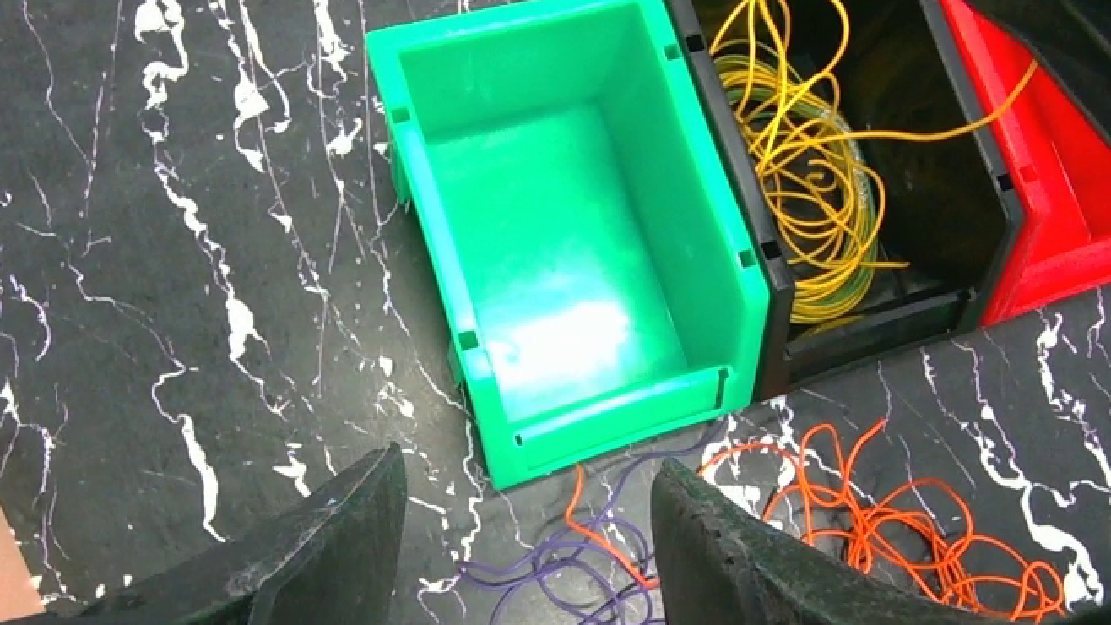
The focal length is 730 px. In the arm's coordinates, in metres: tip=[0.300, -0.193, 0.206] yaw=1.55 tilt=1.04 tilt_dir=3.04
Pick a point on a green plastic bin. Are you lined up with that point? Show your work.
Green plastic bin: at (559, 176)
Going straight down, the gripper lands at: (470, 480)
Error right in the image ~ 0.041 m
Error up in the image ~ 0.148 m
Image right, in the arm's axes = (cos(yaw), sin(yaw)) = (cos(1.55), sin(1.55)) = (0.021, 1.000)
Image up, in the arm's axes = (-sin(yaw), cos(yaw)) = (-1.000, 0.021)
Move = error right * image right + error up * image up = 0.041 * (0.021, 1.000) + 0.148 * (-1.000, 0.021) = (-0.147, 0.044) m
Target = tip + move = (0.300, -0.193) + (-0.147, 0.044) = (0.153, -0.149) m
Length of the move = sqrt((-0.147)**2 + 0.044**2) = 0.153 m
Lined up (within 0.02 m)? 0.153 >= 0.02, so no
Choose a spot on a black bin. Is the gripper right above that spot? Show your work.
Black bin: at (907, 92)
Going straight down, the gripper lands at: (470, 480)
Error right in the image ~ 0.192 m
Error up in the image ~ 0.175 m
Image right, in the arm's axes = (cos(yaw), sin(yaw)) = (cos(1.55), sin(1.55)) = (0.021, 1.000)
Image up, in the arm's axes = (-sin(yaw), cos(yaw)) = (-1.000, 0.021)
Move = error right * image right + error up * image up = 0.192 * (0.021, 1.000) + 0.175 * (-1.000, 0.021) = (-0.171, 0.196) m
Target = tip + move = (0.300, -0.193) + (-0.171, 0.196) = (0.129, 0.003) m
Length of the move = sqrt((-0.171)**2 + 0.196**2) = 0.260 m
Lined up (within 0.02 m)? 0.260 >= 0.02, so no
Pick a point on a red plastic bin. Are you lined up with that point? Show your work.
Red plastic bin: at (1096, 250)
Going straight down, the gripper lands at: (470, 480)
Error right in the image ~ 0.291 m
Error up in the image ~ 0.108 m
Image right, in the arm's axes = (cos(yaw), sin(yaw)) = (cos(1.55), sin(1.55)) = (0.021, 1.000)
Image up, in the arm's axes = (-sin(yaw), cos(yaw)) = (-1.000, 0.021)
Move = error right * image right + error up * image up = 0.291 * (0.021, 1.000) + 0.108 * (-1.000, 0.021) = (-0.102, 0.293) m
Target = tip + move = (0.300, -0.193) + (-0.102, 0.293) = (0.198, 0.100) m
Length of the move = sqrt((-0.102)**2 + 0.293**2) = 0.310 m
Lined up (within 0.02 m)? 0.310 >= 0.02, so no
